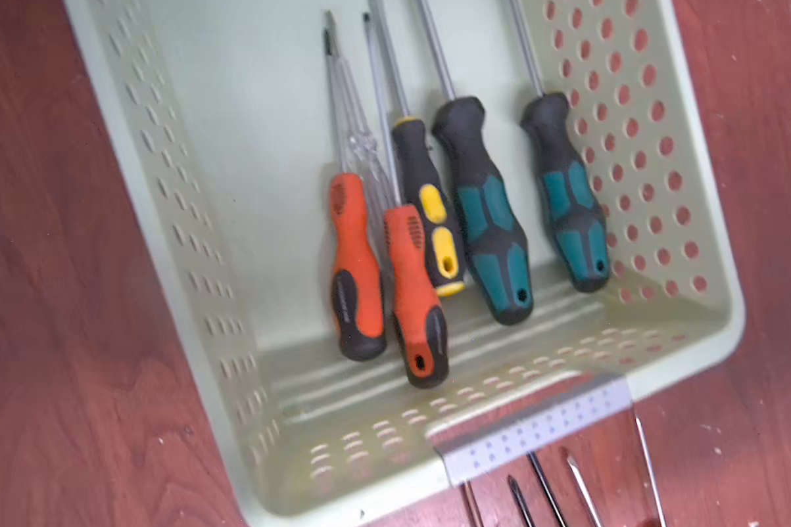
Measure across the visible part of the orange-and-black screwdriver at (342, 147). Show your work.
Actual size: about 16.8 cm
Edges: (331, 15), (361, 360)
Apparent size = sqrt((361 - 331)^2 + (360 - 15)^2) = 346 px
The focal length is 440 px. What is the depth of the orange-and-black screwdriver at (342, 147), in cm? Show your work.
Depth = focal length * actual size / apparent size = 440 * 16.8 / 346 = 21.4 cm
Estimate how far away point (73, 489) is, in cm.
19.8
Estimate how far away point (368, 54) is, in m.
0.23
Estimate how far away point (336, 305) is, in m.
0.21
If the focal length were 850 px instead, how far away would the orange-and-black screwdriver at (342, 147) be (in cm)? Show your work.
Depth = focal length * actual size / apparent size = 850 * 16.8 / 346 = 41.3 cm
